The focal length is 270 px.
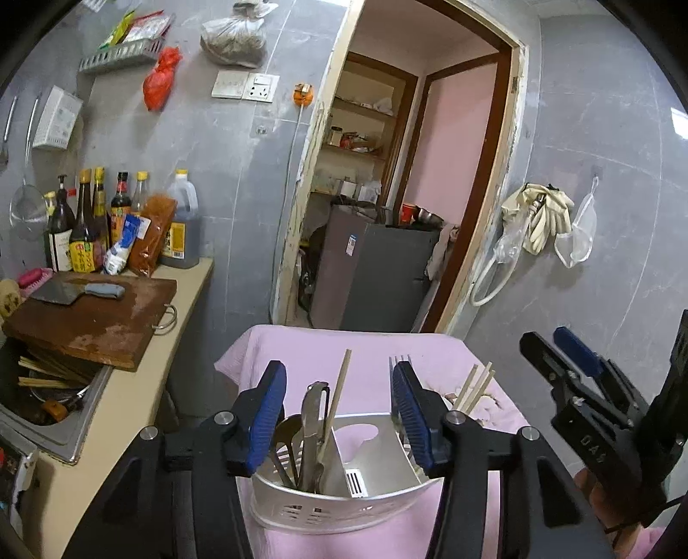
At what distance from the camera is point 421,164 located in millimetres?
1619

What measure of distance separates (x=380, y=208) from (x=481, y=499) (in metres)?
1.911

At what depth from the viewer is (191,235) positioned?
586mm

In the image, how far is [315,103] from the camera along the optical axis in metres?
0.574

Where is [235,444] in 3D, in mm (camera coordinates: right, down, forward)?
(-33, 45, 69)

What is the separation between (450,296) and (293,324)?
1.140 m

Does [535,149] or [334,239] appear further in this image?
[334,239]

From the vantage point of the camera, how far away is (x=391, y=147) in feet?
5.905

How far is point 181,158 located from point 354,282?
3.072 ft

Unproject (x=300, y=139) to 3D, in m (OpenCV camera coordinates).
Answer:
(-0.106, -0.434, 0.617)

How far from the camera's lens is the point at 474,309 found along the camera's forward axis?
1.058 m

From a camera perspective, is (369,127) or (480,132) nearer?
(480,132)

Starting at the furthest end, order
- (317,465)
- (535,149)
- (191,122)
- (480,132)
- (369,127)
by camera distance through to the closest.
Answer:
(369,127) > (480,132) > (535,149) > (191,122) > (317,465)

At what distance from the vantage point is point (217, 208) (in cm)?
64.1

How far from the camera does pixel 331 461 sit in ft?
0.586

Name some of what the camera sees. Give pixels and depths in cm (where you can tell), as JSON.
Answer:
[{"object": "brown board", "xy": [93, 320]}, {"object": "sink", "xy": [52, 413]}, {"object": "big knife", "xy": [75, 293]}, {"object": "open door", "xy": [430, 172], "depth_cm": 151.8}, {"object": "red bag", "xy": [159, 80]}]

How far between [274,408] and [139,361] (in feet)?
1.117

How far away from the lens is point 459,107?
1.189 meters
